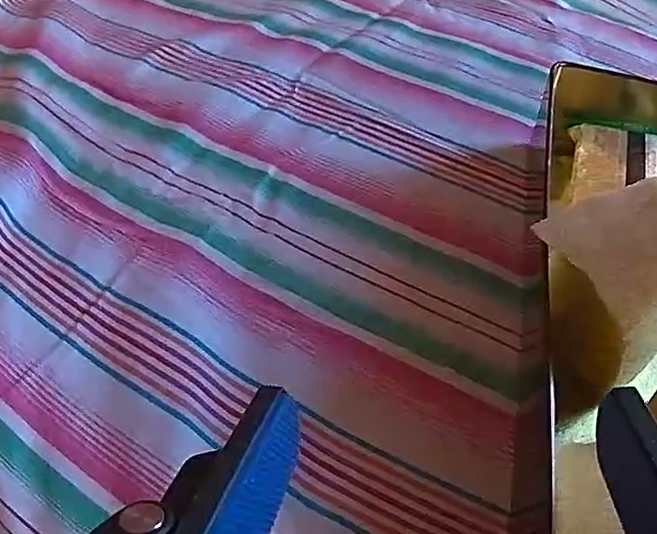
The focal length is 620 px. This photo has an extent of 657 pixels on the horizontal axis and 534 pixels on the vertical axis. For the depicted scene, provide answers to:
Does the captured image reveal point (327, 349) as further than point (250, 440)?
Yes

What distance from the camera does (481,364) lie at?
24.2 cm

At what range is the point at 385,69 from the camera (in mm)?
381

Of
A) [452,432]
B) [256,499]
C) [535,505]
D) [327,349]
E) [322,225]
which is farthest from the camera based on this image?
[322,225]

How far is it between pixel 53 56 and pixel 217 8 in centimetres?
13.2

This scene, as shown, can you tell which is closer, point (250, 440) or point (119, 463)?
point (250, 440)

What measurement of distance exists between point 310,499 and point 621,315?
123 millimetres

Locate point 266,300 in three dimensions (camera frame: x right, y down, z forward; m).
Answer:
(-0.027, 0.014, 0.265)

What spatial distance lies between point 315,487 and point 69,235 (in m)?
0.174

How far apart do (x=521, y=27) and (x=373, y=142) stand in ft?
0.611

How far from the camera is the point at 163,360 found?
24.4 centimetres

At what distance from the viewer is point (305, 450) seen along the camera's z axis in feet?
0.716

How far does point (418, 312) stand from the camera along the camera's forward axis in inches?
10.26

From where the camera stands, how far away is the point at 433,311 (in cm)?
26.0

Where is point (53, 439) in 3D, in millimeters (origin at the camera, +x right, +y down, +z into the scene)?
(-111, 68, 219)

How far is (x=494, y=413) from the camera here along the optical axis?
0.746ft

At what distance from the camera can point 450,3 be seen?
44.4 centimetres

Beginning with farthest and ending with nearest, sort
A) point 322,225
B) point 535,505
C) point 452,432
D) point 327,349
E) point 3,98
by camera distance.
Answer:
point 3,98
point 322,225
point 327,349
point 452,432
point 535,505

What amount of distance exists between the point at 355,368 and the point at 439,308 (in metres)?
0.047

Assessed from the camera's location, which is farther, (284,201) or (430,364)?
(284,201)

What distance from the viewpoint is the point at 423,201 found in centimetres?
30.3

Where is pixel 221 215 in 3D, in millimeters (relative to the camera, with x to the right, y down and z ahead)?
(-53, -24, 297)

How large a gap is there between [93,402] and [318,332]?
0.098m
